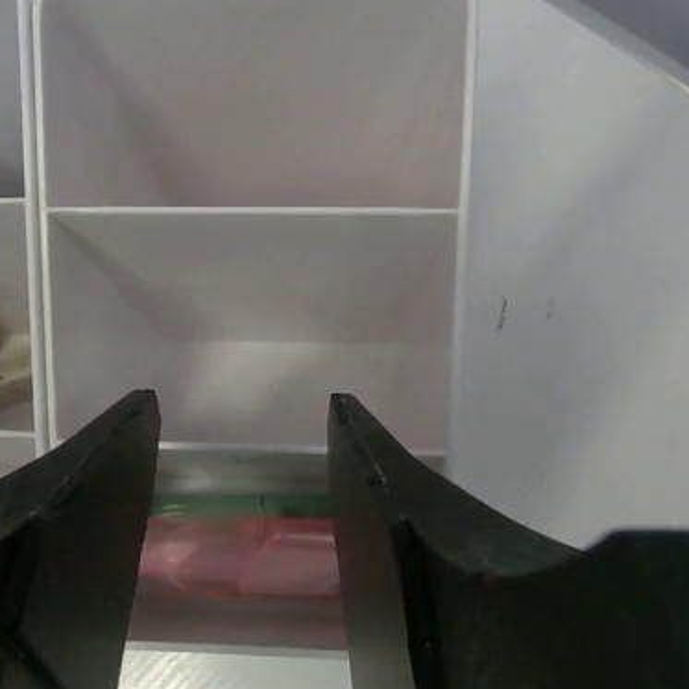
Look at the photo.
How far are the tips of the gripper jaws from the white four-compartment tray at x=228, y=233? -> 5 cm
